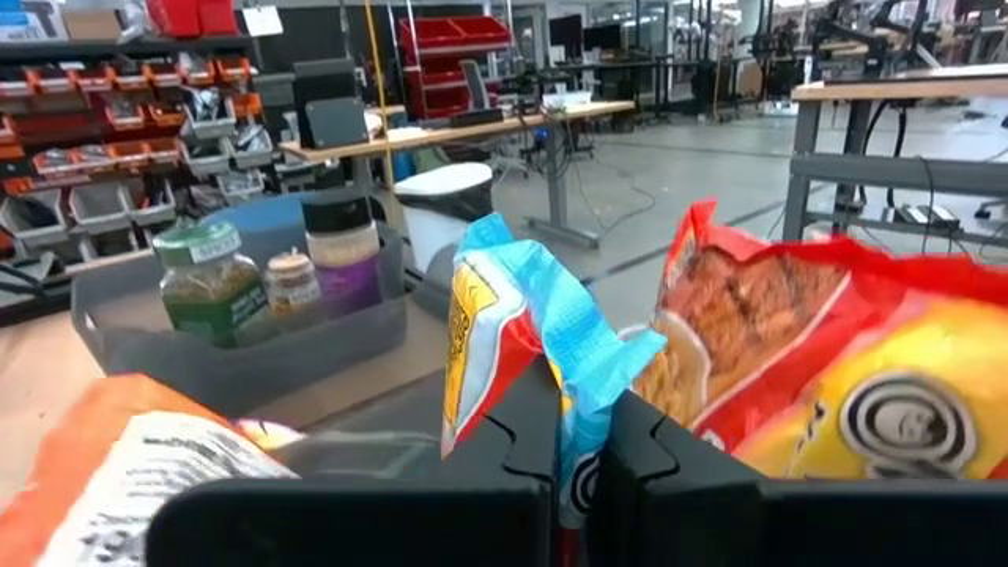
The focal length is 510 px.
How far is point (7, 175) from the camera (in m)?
1.689
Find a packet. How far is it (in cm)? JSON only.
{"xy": [830, 359], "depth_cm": 12.2}
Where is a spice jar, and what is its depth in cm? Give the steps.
Pixel: (344, 244)
Edges: (330, 195), (359, 309)
Size in the image = √((359 − 330)² + (309 − 195)²) = 118 px
Real size ≈ 8.0 cm
Distance = focal length × real size ÷ size in the image = 510 × 8.0 ÷ 118 = 34.6 cm
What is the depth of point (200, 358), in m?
0.266
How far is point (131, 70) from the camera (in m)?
1.752
